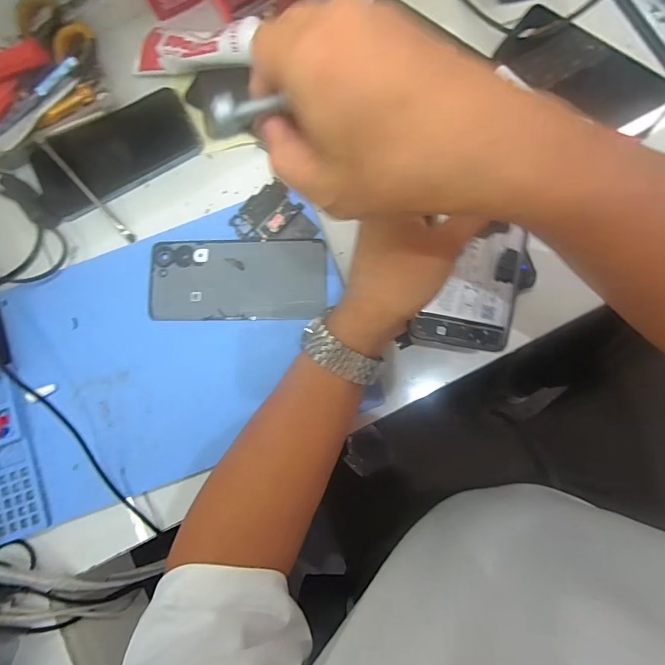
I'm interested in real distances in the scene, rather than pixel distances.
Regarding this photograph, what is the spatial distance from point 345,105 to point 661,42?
423 millimetres

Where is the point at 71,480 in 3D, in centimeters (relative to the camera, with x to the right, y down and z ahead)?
(-22.4, 12.7, 35.6)

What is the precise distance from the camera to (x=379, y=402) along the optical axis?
35.1 cm

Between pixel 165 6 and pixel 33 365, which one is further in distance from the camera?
pixel 165 6

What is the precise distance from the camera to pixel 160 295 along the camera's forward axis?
0.376 m

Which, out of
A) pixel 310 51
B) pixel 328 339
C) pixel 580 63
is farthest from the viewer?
pixel 580 63

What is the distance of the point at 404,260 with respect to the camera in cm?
25.8

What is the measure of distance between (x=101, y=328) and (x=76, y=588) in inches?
8.80

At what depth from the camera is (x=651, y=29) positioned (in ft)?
1.241

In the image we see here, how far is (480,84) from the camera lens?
0.156 metres

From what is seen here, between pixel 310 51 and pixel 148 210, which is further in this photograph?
pixel 148 210

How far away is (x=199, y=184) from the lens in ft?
1.305

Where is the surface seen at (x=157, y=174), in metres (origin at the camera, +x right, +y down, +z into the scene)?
(-0.172, -0.157, 0.402)

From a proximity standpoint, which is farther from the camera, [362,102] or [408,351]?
[408,351]

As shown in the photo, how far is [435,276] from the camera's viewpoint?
0.867 feet

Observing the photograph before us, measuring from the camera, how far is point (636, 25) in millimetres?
380

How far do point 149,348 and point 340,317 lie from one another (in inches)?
7.77

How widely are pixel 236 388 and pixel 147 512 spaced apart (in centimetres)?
13.4

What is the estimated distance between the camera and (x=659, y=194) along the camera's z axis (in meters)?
0.158

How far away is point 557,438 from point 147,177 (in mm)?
596

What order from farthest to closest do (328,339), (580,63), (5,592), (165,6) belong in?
(580,63), (165,6), (5,592), (328,339)

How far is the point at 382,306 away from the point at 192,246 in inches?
8.14

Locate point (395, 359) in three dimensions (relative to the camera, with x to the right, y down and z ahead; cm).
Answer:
(5.7, 2.3, 36.1)
